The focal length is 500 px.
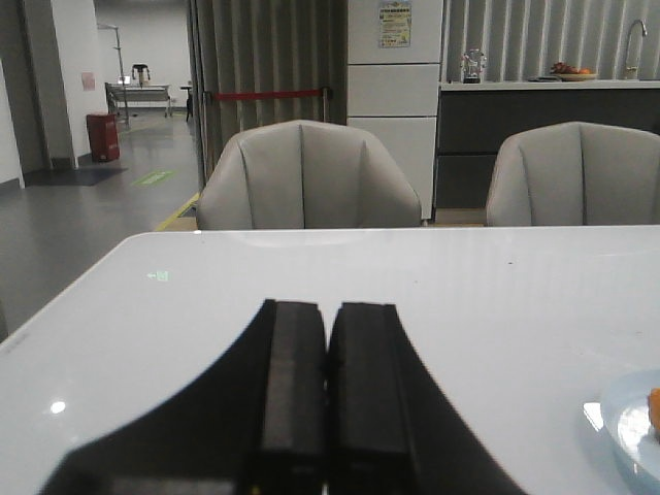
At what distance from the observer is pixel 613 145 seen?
110.3 cm

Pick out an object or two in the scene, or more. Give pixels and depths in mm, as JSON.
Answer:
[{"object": "plate", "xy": [628, 428], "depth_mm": 403}, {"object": "white table", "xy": [207, 309], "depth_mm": 615}]

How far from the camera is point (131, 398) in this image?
0.448 meters

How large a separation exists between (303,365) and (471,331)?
501mm

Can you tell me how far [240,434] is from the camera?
0.229 ft

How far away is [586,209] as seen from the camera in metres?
1.117

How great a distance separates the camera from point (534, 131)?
3.769ft

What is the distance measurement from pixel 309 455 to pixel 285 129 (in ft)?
3.853

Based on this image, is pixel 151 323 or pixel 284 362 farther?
pixel 151 323

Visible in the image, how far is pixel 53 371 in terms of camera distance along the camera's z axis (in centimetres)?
49.0

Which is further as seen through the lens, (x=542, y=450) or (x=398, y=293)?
(x=398, y=293)

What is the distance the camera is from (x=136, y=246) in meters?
0.843

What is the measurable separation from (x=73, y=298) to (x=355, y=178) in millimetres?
687

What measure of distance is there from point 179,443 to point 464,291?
2.058ft

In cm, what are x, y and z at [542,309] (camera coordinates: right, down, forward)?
(25.3, 10.2, 60.7)

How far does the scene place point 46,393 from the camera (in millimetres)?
455

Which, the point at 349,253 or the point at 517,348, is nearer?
the point at 517,348

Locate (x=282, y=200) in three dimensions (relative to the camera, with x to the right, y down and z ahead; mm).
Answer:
(-115, -57, 1188)
